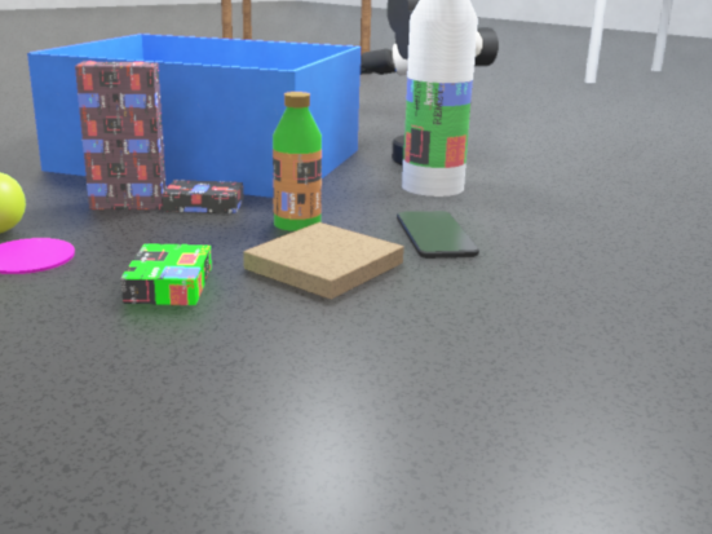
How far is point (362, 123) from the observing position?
4.950ft

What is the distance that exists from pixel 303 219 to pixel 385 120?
2.202 ft

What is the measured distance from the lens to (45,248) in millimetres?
838

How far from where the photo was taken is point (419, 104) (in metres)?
1.034

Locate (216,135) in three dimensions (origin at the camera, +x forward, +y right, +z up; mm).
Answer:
(1036, -188, 177)

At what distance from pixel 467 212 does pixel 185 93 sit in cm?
40.5

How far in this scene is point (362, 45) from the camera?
2.115 m

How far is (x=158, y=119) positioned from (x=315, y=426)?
1.786 feet

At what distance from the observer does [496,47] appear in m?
1.465

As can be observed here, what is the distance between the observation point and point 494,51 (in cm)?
146.6

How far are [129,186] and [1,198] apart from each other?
0.529 feet

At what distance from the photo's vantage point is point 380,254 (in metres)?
0.807

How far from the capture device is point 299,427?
21.55 inches

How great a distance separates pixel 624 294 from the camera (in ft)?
2.555

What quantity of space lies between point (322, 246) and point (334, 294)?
90 mm

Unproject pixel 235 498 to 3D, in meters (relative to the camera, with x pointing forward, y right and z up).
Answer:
(0.475, -0.073, -0.141)

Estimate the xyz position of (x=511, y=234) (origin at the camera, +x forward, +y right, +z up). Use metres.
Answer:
(0.933, 0.186, 0.039)

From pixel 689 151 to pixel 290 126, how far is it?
2.649 ft
